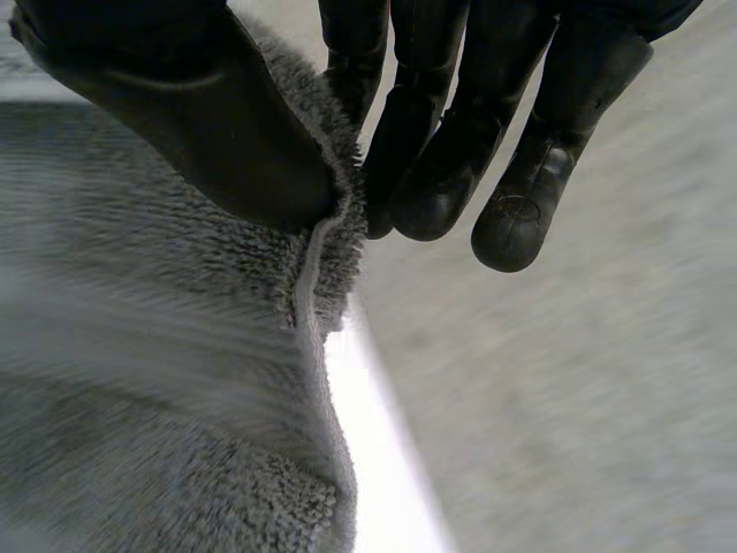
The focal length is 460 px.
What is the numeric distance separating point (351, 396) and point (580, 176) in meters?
0.385

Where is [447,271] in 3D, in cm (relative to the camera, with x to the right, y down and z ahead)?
(11.3, -0.2, 61.8)

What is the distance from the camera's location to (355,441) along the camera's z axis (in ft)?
1.696

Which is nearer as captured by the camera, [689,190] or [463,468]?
[689,190]

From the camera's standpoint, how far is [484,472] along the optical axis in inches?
23.23

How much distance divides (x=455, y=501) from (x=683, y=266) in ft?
1.327

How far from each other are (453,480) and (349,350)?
0.741ft

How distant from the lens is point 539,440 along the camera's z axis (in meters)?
0.561

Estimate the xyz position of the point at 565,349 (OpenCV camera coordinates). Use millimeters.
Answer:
(245, 94, 550)

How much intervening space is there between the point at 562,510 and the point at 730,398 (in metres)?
0.227

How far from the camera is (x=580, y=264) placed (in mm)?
544

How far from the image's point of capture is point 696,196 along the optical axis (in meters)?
0.495

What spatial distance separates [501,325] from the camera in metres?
0.584

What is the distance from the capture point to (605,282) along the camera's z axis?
532 mm

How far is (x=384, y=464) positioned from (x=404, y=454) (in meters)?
0.064

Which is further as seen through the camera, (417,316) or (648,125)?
(417,316)

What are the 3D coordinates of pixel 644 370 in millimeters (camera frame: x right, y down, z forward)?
(319, 111, 514)

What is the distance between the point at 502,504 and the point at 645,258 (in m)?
0.351

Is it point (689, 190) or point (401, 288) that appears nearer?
point (689, 190)

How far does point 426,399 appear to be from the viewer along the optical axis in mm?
626

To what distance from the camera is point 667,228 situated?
0.506m
